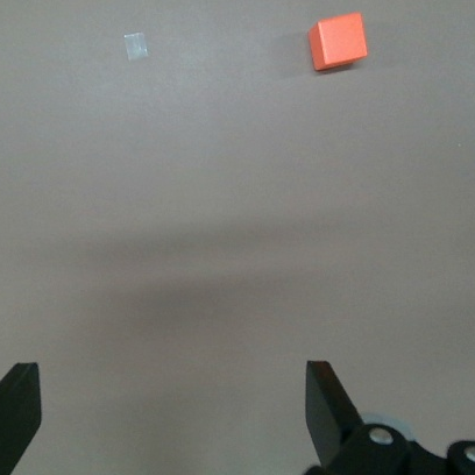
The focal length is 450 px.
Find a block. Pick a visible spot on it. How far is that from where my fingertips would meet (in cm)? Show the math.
Where the fingertips would meet: at (174, 371), depth ≈ 16.4 cm
Block: at (337, 39), depth ≈ 50.2 cm
Forward = object depth − fingertip depth = 50.2 − 16.4 = 33.8 cm
Right of the fingertips ≈ 16.0 cm
Down from the fingertips ≈ -24.3 cm
Straight-line distance = √(forward² + right² + down²) = √(33.8² + 16.0² + (-24.3)²) = 44.6 cm
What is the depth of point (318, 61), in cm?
53.0
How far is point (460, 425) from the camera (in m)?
0.622
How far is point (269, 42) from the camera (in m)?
0.543
